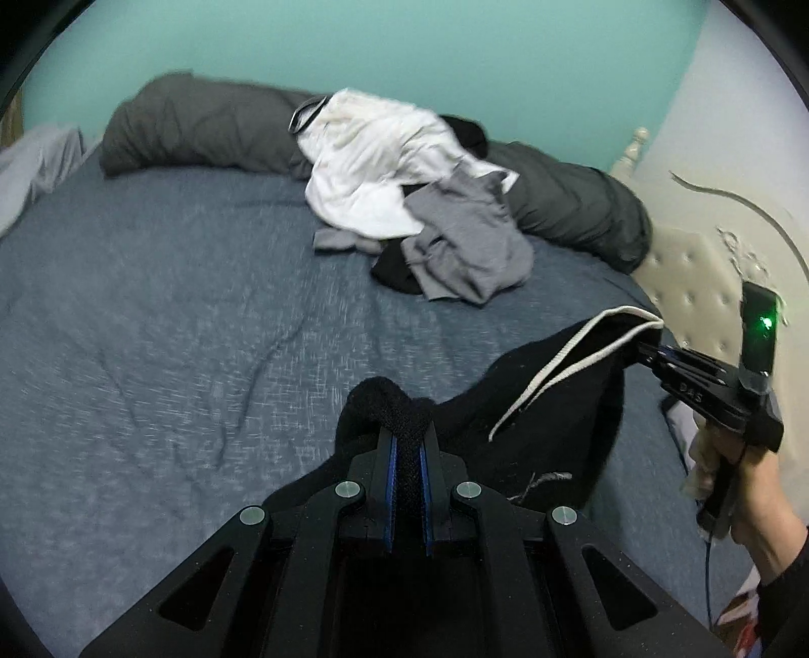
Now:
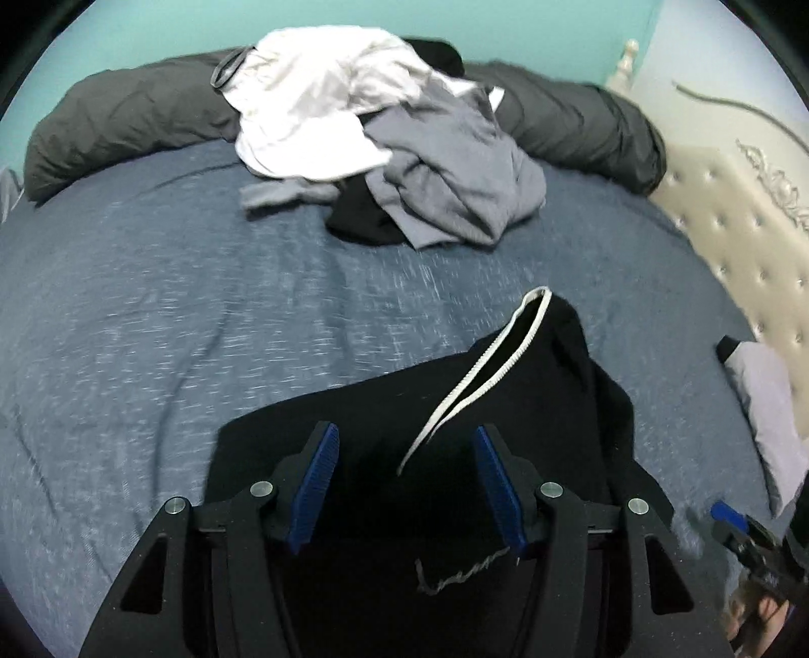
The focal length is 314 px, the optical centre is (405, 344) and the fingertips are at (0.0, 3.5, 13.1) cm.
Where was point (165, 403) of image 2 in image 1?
[257, 363]
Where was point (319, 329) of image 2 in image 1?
[363, 339]
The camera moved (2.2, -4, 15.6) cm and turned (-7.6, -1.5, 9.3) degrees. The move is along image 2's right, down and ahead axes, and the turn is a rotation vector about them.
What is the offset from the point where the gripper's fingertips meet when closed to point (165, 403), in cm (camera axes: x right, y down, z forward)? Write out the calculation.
Same point in image 1: (257, 363)
Lens distortion: too large to triangulate
Depth by eye ≈ 17.9 cm
Right of the camera ≈ -17.8 cm
Down from the camera ≈ 4.4 cm
From the fingertips = (right, down, depth) - fingertips = (-17.8, 4.4, 17.9) - (0.0, 3.5, 13.1) = (-17.8, 0.9, 4.8) cm
If I closed now, would that point be between the fingertips? no
